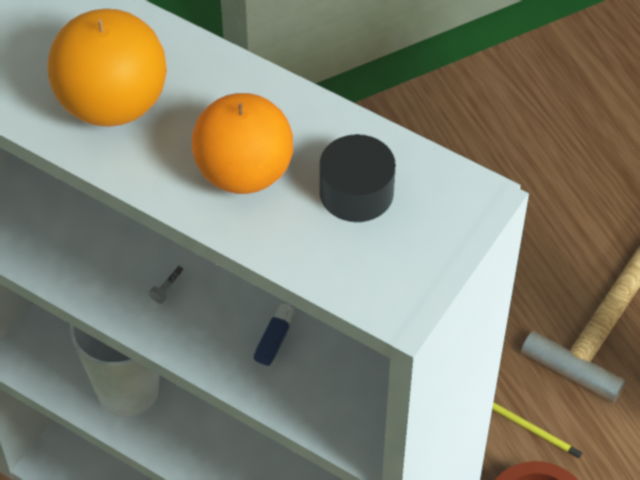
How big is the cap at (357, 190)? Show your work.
Physical size ~ 5.9 cm
Endpoints: (357, 134), (357, 221)
Size in pixels = 221 - 134 = 87 px
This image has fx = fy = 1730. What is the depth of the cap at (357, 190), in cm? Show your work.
Distance from the camera = focal length * physical size / size in pixels = 1730 * 5.9 / 87 = 117.3 cm
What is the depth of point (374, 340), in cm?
111.3
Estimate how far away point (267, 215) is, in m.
1.162
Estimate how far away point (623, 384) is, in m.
1.805
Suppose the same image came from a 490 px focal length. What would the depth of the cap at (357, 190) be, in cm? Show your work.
Distance from the camera = focal length * physical size / size in pixels = 490 * 5.9 / 87 = 33.2 cm
